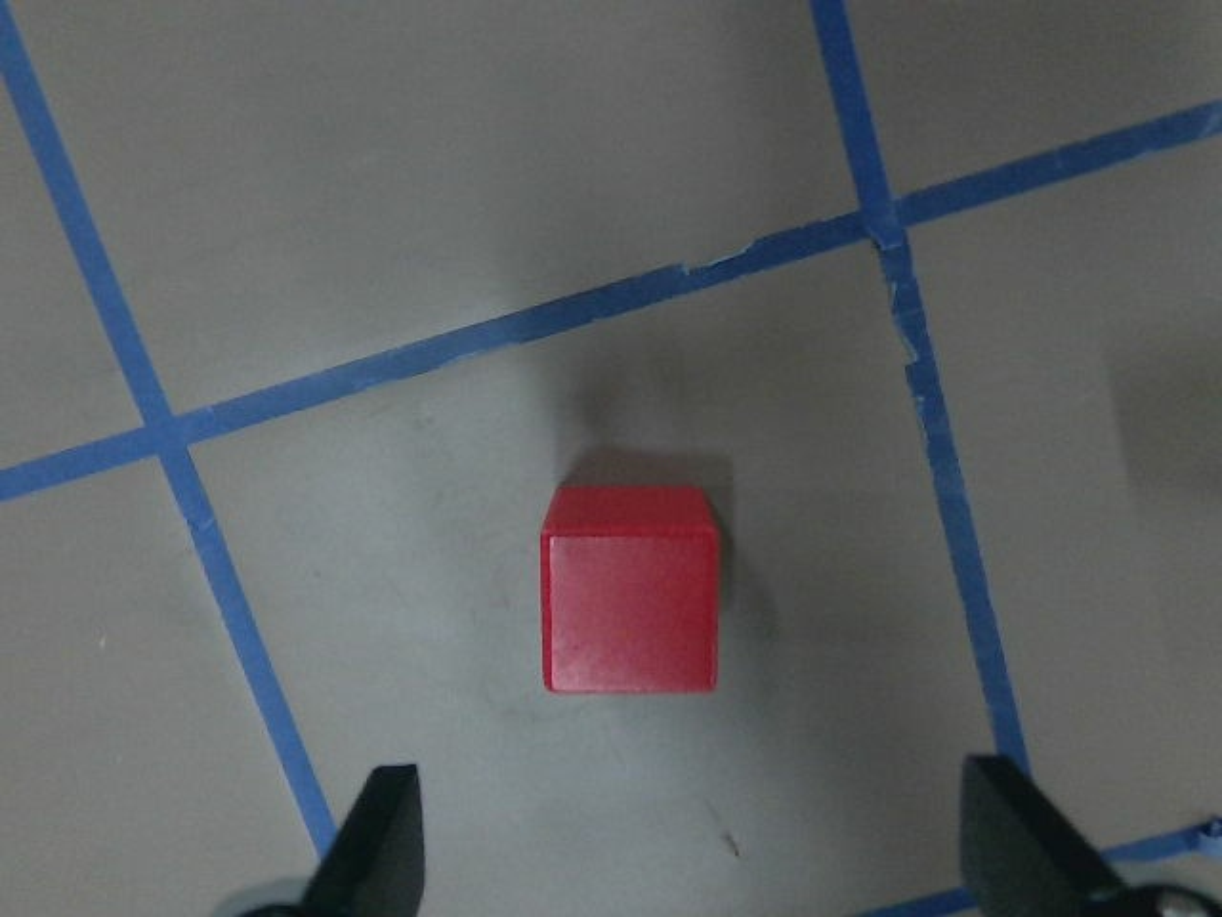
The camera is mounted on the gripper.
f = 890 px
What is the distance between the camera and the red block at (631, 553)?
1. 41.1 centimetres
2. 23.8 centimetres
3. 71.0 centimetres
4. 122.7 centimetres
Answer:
2
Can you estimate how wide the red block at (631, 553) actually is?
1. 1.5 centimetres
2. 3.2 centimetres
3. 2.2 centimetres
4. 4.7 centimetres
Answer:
4
